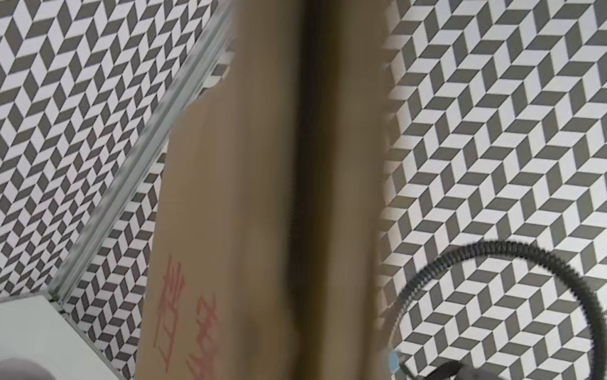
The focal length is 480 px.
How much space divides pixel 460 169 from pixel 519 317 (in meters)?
0.208

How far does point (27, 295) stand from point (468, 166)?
28.68 inches

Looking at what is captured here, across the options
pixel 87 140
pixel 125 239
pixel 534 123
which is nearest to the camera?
pixel 87 140

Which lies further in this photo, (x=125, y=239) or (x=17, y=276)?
(x=125, y=239)

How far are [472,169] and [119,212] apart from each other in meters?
0.553

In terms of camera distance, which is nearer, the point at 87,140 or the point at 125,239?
the point at 87,140

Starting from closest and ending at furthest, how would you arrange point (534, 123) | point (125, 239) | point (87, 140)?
1. point (87, 140)
2. point (534, 123)
3. point (125, 239)

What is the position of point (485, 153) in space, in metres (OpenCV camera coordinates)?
(0.235, -0.036, 0.739)

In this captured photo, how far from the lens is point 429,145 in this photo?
749 mm

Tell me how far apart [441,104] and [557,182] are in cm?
17.4

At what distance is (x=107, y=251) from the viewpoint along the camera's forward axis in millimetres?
824

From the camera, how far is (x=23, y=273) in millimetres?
720

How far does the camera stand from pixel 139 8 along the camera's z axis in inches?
25.07

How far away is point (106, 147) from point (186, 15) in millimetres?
210

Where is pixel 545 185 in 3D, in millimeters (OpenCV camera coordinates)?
(306, 5, 725)

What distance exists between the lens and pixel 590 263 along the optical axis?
71.1cm

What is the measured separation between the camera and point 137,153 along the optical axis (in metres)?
0.797

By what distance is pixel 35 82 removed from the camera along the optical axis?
54.9cm

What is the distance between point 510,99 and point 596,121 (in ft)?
0.332

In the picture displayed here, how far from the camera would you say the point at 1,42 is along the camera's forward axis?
1.587 feet

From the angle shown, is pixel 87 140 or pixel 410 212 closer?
pixel 87 140

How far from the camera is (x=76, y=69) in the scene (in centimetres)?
59.5

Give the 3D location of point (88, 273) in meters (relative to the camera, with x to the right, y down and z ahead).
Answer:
(-0.397, 0.140, 0.827)
